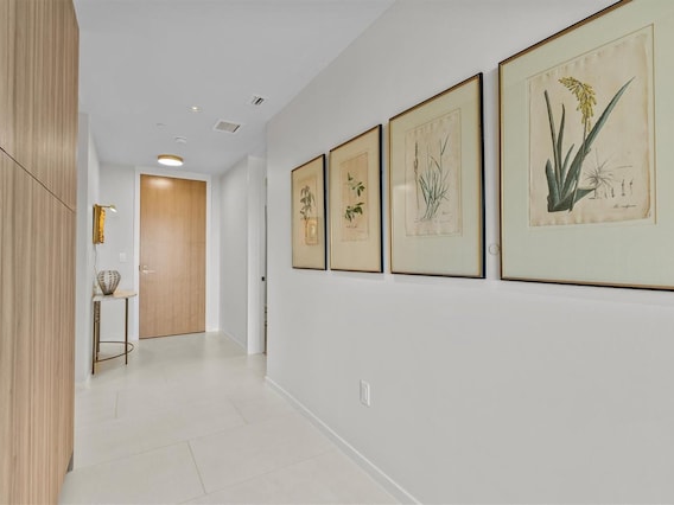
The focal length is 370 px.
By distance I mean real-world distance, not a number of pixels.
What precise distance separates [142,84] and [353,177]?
1.67m

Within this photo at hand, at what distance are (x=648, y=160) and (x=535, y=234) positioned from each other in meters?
0.35

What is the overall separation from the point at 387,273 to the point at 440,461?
2.83 ft

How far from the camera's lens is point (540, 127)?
1.20 m

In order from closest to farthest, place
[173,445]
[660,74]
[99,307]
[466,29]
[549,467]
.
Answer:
1. [660,74]
2. [549,467]
3. [466,29]
4. [173,445]
5. [99,307]

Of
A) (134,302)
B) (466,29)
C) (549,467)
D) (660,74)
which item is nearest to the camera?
(660,74)

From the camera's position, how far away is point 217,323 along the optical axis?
18.4 ft

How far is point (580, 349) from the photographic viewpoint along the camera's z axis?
1.11 metres

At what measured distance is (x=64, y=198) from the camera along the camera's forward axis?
174 centimetres

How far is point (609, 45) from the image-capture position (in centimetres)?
104

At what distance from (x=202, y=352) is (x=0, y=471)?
142 inches

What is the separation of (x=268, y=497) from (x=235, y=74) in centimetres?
248

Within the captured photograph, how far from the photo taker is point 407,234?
175 cm

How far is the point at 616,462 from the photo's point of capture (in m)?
1.04

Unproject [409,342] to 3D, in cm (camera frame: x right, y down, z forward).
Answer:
(34, 42, 173)

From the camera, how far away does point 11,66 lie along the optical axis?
0.98 meters

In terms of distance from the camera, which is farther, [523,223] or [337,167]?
[337,167]

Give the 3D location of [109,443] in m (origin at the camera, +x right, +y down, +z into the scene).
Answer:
(-1.39, 1.17, 2.29)

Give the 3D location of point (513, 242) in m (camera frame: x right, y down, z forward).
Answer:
(0.61, -0.03, 1.28)

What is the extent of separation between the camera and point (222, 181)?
5.47m

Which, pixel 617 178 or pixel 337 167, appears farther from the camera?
pixel 337 167

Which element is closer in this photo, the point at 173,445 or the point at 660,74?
the point at 660,74

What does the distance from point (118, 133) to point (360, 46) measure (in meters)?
2.71
